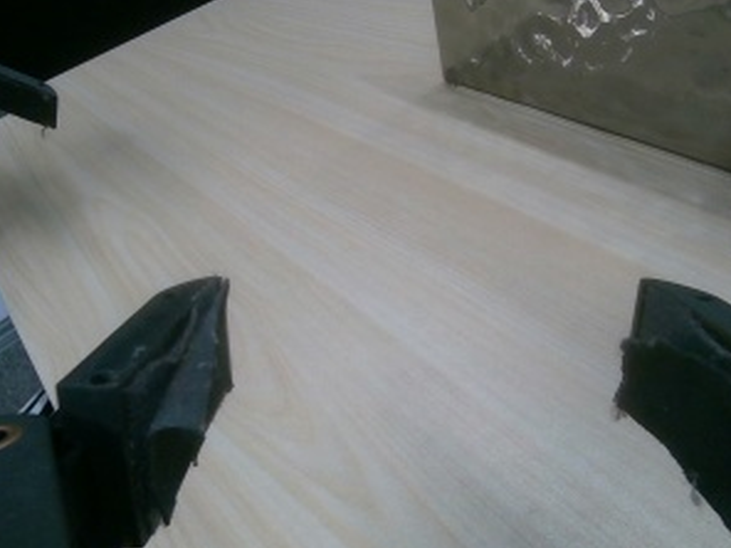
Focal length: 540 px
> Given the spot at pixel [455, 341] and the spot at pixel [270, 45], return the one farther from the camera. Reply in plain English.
The spot at pixel [270, 45], it's more distant.
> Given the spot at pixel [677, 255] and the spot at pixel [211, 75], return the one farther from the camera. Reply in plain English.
The spot at pixel [211, 75], it's more distant.
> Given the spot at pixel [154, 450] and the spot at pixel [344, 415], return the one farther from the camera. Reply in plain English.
The spot at pixel [344, 415], it's more distant.
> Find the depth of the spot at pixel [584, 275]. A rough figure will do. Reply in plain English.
Around 20 centimetres.
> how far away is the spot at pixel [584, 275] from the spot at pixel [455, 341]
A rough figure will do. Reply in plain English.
The distance is about 6 centimetres.
